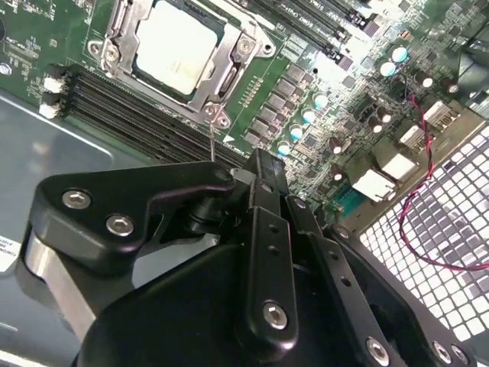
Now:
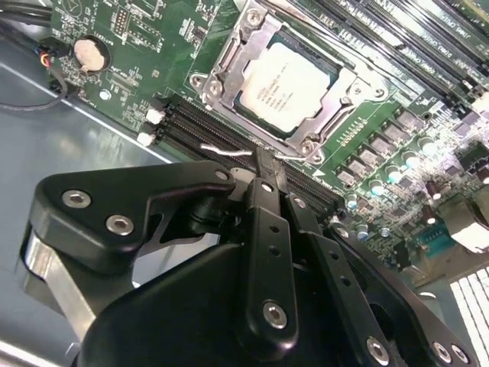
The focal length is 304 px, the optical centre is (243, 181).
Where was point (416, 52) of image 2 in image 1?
[292, 6]
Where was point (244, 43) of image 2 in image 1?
[131, 3]
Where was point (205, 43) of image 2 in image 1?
[97, 8]
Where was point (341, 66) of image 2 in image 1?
[225, 22]
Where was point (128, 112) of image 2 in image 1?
[33, 88]
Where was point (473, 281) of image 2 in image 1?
[376, 229]
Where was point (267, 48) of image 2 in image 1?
[153, 7]
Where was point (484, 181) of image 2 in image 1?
[375, 129]
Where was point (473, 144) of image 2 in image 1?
[361, 96]
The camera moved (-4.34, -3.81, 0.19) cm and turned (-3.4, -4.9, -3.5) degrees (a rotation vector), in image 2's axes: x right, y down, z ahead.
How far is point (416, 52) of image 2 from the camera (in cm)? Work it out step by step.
Same point in image 1: (292, 6)
Lens distortion: small
With the camera's turn undone = (292, 6) rotated by (3.4, 4.9, 3.5) degrees = (333, -18)
Disparity in x = 333 − 416 = -83 px
Pixels from centre = 333 − 243 = 90 px
Depth = (focal length × move right − pixels from centre × move ahead) / disparity = (304 × (-4.34) − 90 × 0.19) / (-83) = (-1319.36 − 17.1) / (-83) = -1336.46 / (-83) = 16.1 cm
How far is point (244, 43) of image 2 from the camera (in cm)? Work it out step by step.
Same point in image 1: (131, 3)
Lens distortion: small
With the camera's turn undone = (131, 3) rotated by (3.4, 4.9, 3.5) degrees = (168, -23)
Disparity in x = 168 − 244 = -76 px
Pixels from centre = 168 − 243 = -75 px
Depth = (focal length × move right − pixels from centre × move ahead) / disparity = (304 × (-4.34) − (-75) × 0.19) / (-76) = (-1319.36 − (-14.25)) / (-76) = -1305.11 / (-76) = 17.2 cm
